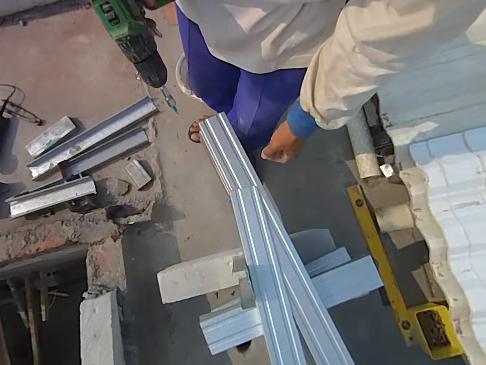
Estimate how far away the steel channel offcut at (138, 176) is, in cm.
128.4
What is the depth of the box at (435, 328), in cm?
107.3
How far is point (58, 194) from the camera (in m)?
1.267
